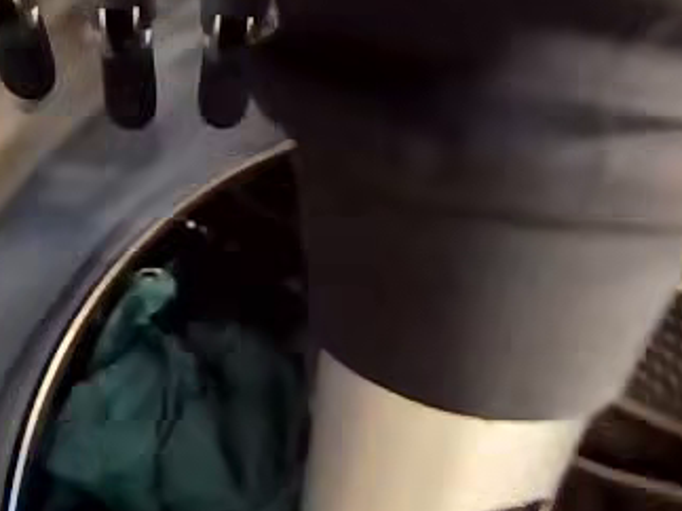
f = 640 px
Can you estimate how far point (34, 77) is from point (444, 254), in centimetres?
12.9cm
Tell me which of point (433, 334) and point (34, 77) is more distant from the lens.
Point (34, 77)
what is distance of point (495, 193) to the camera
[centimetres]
5.9cm
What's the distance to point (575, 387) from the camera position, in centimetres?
7.0cm
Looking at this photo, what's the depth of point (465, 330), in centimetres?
6.7cm
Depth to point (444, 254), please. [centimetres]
6.4cm
